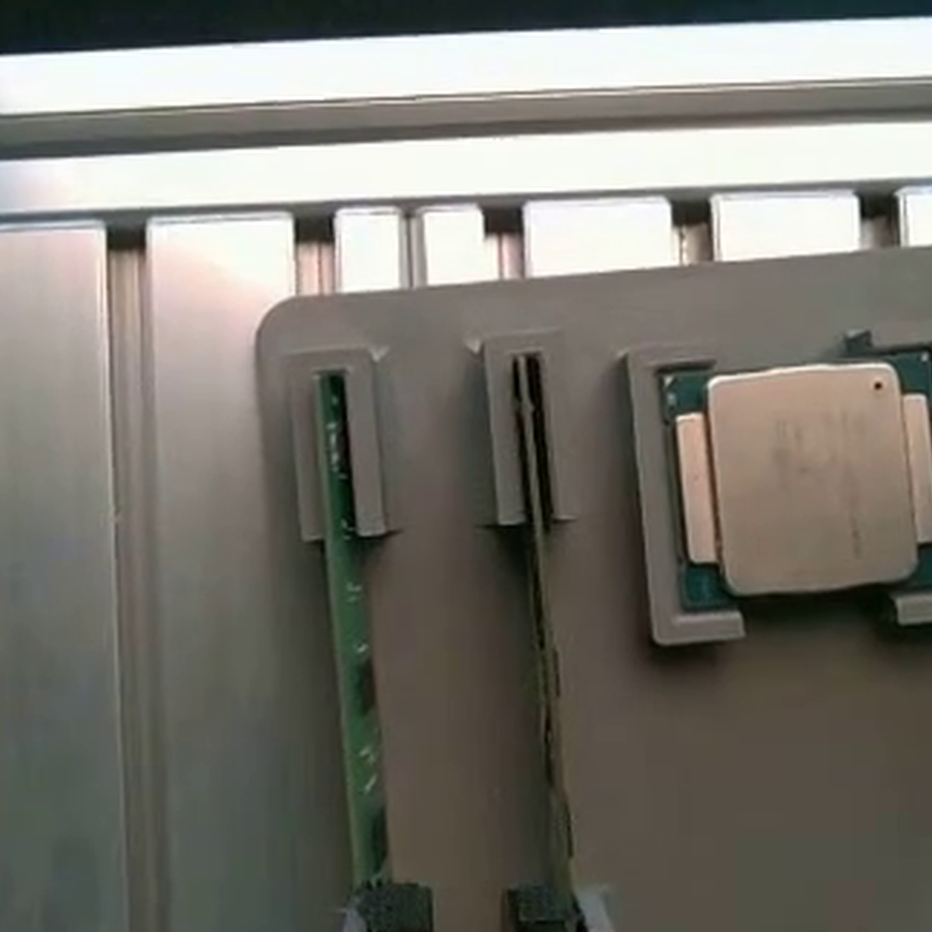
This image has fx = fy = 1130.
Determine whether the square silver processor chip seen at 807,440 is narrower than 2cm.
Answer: No.
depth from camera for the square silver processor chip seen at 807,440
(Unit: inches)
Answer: Close to 8.5in.
